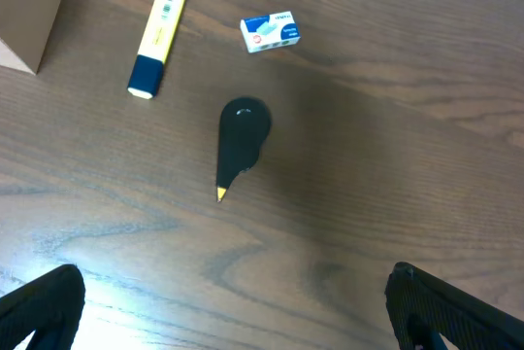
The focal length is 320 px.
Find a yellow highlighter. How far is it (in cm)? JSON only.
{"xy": [163, 19], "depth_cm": 28.8}
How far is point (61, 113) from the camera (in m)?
0.275
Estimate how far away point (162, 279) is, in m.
0.272
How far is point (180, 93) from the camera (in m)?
0.297
